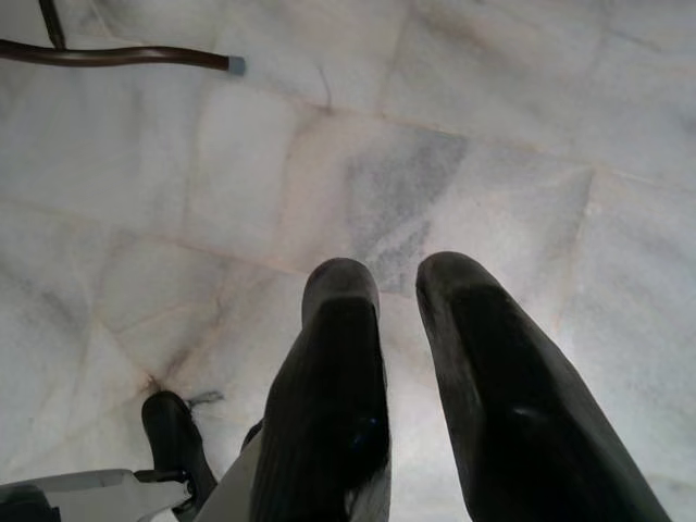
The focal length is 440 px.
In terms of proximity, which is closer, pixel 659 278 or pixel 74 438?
pixel 659 278

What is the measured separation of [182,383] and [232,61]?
49.7cm

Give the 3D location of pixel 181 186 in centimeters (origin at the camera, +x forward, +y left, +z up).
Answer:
(68.1, 25.7, 10.8)

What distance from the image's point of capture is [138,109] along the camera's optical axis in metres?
0.70

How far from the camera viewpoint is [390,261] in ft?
2.11

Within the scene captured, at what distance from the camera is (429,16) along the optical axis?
669mm

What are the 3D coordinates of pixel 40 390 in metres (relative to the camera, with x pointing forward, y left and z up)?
(0.683, 0.475, -0.207)

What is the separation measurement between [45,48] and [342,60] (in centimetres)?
39.5

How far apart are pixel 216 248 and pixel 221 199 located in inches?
2.95

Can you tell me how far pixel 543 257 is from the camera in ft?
2.05

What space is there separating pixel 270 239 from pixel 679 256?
578 millimetres

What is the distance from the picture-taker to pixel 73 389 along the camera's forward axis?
2.222ft

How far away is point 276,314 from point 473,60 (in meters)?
0.47

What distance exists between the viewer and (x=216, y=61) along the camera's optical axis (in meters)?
0.64

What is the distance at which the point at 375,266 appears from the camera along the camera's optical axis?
64.4cm

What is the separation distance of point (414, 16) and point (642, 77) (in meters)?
0.34

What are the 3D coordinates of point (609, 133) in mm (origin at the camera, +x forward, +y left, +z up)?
(628, -374, 176)

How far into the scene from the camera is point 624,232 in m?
0.62

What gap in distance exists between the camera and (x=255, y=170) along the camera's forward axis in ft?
2.20

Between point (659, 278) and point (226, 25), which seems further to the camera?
point (226, 25)
